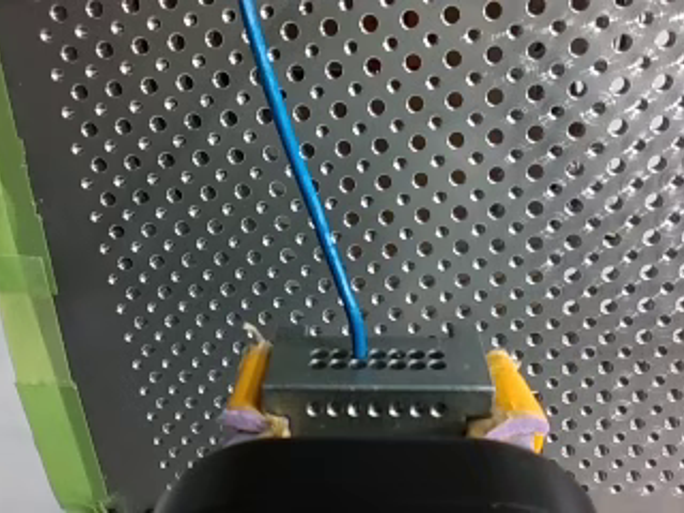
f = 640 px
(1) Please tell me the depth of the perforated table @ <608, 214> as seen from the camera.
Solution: Around 338 mm
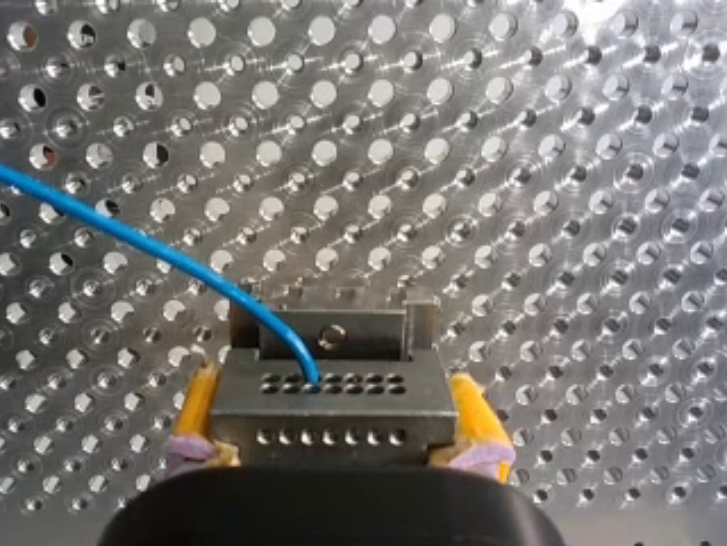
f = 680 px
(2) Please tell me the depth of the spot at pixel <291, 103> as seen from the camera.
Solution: Around 238 mm
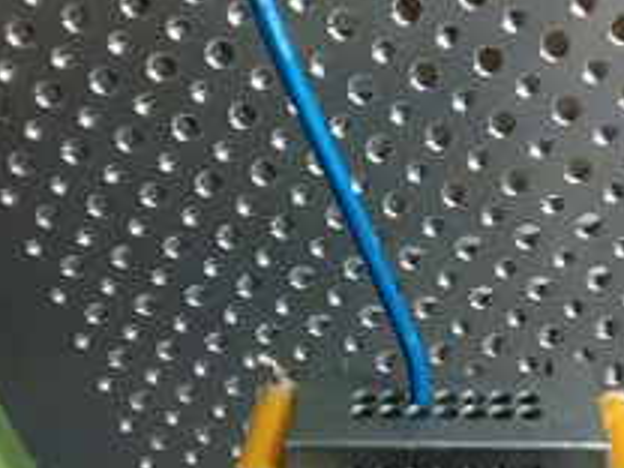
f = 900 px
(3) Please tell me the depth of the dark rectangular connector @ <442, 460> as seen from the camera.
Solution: Around 110 mm
